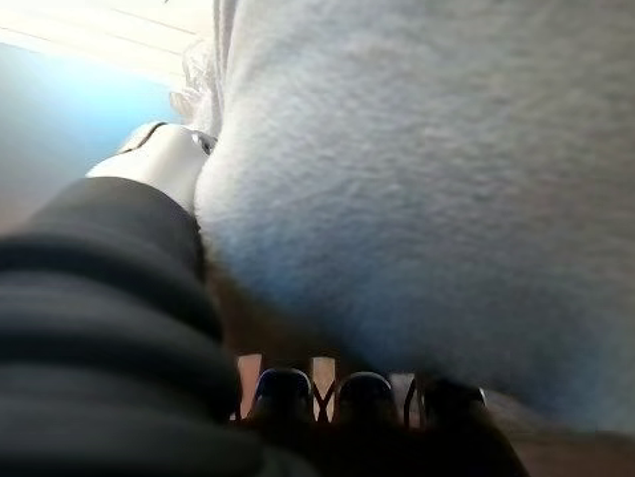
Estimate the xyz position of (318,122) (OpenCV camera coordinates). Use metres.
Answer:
(0.000, -0.020, 0.072)

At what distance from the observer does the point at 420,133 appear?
0.221ft

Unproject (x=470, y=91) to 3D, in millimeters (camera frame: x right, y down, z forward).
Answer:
(24, -23, 65)

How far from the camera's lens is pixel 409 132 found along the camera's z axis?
0.223ft

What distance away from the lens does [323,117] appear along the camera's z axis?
7.2cm

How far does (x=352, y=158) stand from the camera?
0.070 metres

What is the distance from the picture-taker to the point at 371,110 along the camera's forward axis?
69 millimetres

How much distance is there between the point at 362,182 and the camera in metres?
0.071

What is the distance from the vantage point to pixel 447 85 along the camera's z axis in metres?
0.065

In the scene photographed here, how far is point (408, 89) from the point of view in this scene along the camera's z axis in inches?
2.64

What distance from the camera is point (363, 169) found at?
0.231 feet
